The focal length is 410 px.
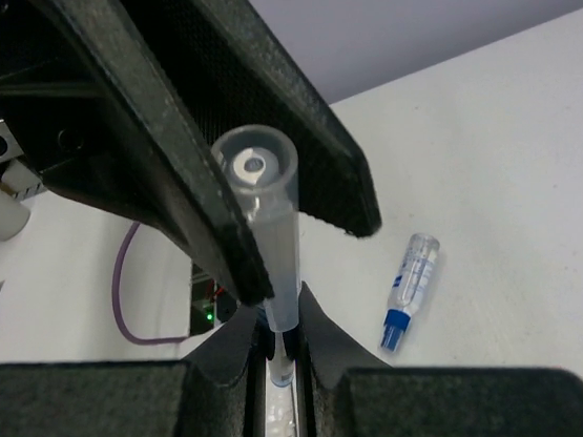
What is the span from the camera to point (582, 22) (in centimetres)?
58.3

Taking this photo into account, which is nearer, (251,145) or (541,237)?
(251,145)

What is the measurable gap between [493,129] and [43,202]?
811 millimetres

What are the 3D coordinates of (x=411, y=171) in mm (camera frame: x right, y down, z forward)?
(153, -60, 533)

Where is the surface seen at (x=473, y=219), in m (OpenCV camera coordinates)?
(0.202, 0.001, 0.461)

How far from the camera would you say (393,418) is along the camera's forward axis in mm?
31

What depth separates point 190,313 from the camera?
0.52 meters

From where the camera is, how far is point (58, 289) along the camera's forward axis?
641mm

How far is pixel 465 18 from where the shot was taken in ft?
2.10

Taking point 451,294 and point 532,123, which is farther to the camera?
point 532,123

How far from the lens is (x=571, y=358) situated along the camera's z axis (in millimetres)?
347

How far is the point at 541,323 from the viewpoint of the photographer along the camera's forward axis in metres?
0.37

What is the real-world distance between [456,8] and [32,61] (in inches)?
26.85

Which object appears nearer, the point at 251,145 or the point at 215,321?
the point at 251,145

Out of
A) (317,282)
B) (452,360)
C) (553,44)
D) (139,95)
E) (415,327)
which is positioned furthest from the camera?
(553,44)

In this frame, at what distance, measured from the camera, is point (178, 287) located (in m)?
0.55

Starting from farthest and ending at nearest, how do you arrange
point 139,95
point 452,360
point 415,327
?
point 415,327 > point 452,360 > point 139,95

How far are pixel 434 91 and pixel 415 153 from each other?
123 millimetres

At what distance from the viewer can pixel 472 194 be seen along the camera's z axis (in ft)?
1.58

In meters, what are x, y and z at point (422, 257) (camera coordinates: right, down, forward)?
(0.135, 0.041, 0.426)

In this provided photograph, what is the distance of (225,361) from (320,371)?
0.02 metres

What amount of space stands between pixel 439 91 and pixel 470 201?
20.7 cm

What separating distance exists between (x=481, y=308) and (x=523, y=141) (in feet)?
0.74
